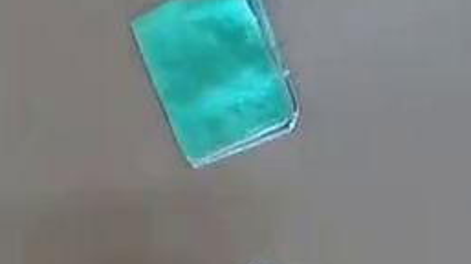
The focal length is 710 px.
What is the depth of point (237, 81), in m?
0.642
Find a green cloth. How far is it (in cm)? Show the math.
Location: (208, 44)
Endpoints: (157, 92), (277, 52)
Apparent size = √((277 − 157)² + (92 − 52)²) = 126 px
Physical size ≈ 11.5 cm
Distance = focal length × physical size / apparent size = 710 × 11.5 / 126 = 64.8 cm
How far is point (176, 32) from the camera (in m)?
0.637
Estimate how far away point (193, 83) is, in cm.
64.5
